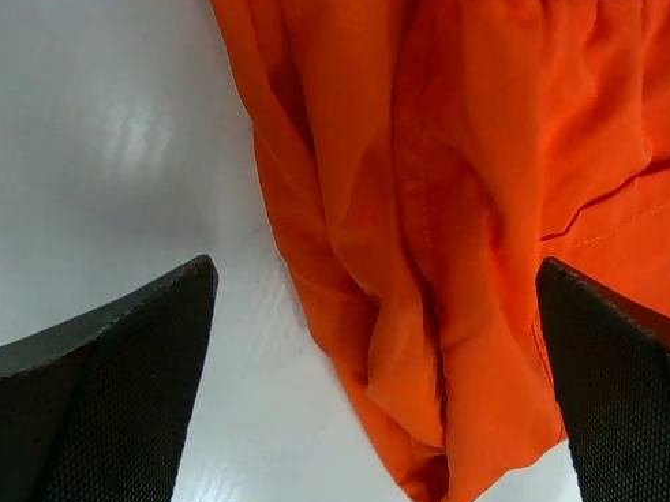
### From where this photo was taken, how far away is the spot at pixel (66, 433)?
0.081m

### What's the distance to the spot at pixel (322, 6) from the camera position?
0.140m

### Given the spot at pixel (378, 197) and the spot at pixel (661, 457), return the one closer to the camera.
the spot at pixel (661, 457)

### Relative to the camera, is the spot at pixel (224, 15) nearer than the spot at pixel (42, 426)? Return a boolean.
false

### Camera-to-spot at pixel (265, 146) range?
0.166m

